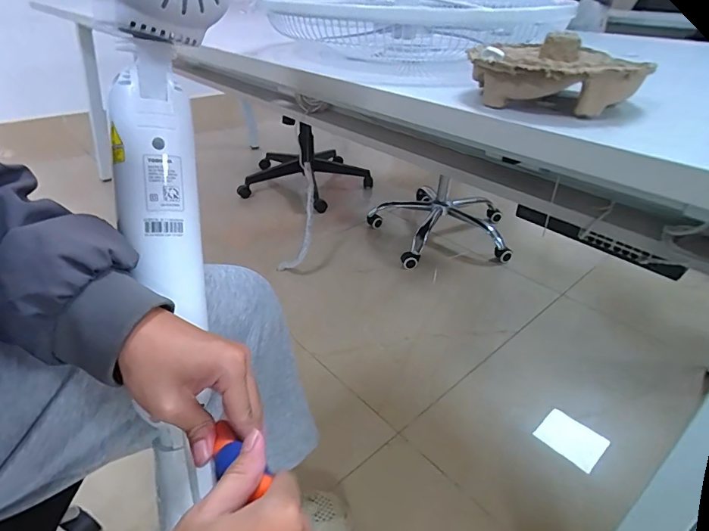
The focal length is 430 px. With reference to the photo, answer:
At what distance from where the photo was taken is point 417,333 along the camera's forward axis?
1262 mm

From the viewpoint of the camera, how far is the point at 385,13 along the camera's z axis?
1.476 ft

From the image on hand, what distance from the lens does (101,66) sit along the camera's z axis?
183.8 cm

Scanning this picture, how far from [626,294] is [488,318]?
1.582ft

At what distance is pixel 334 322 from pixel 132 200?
3.148 ft

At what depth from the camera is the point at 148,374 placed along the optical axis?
0.31 m

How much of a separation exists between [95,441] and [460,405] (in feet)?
2.73

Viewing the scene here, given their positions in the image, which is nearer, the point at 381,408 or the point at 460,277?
the point at 381,408

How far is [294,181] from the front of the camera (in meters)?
2.20

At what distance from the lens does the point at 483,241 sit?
62.85 inches

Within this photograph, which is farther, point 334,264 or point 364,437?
point 334,264

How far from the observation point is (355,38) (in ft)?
1.63

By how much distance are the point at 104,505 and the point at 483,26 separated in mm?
1002

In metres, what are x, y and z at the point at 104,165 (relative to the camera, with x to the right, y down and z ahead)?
(-1.377, -0.552, 2.351)

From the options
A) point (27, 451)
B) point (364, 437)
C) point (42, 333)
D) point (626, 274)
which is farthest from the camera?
point (626, 274)

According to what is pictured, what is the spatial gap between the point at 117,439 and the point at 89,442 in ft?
0.08

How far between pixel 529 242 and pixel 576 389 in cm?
77.8

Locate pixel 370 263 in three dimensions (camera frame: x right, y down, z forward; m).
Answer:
(0.057, -0.007, 1.571)

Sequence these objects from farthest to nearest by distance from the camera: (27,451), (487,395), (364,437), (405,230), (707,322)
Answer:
(405,230)
(707,322)
(487,395)
(364,437)
(27,451)

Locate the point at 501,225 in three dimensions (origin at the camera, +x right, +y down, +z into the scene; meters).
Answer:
(0.619, -0.167, 1.796)

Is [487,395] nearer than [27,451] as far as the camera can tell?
No

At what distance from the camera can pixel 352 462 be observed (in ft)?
2.94

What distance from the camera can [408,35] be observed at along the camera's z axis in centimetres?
50.1
